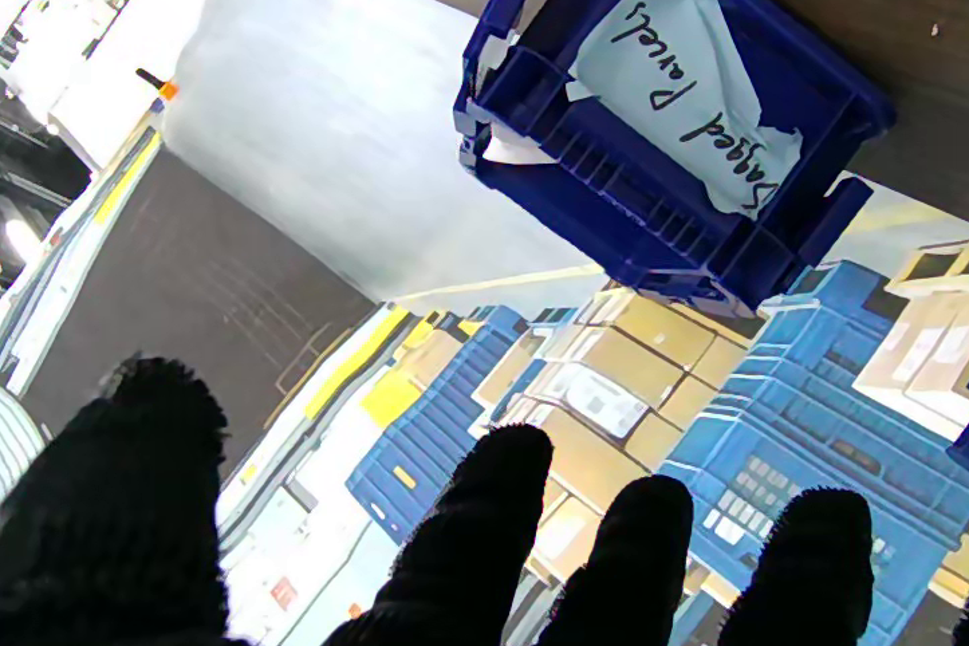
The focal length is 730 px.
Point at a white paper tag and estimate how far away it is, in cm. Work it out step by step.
Pixel: (658, 63)
Endpoints: (615, 7), (799, 146)
Apparent size = sqrt((799 - 615)^2 + (146 - 7)^2) = 231 px
Physical size ≈ 11.8 cm
Distance from the camera = focal length * physical size / apparent size = 730 * 11.8 / 231 = 37.3 cm
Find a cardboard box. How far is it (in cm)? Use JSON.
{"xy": [653, 438], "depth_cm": 56.7}
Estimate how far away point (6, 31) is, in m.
4.500
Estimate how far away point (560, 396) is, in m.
0.620
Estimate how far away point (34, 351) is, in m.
0.936
